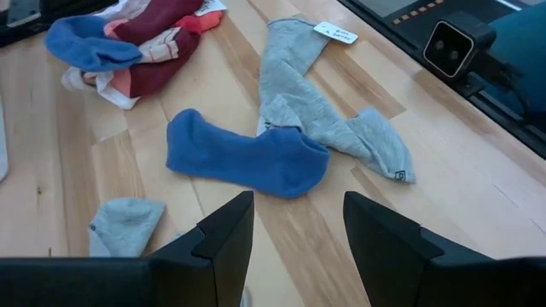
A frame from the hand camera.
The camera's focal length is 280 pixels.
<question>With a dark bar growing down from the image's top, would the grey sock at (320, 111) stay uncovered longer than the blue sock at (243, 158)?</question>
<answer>No.</answer>
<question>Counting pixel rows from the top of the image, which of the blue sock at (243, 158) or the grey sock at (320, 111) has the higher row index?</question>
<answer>The blue sock.</answer>
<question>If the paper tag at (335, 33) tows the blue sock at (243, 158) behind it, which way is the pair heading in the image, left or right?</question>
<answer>Right.</answer>
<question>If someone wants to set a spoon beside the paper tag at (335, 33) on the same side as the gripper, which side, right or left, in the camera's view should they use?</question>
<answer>Left.</answer>
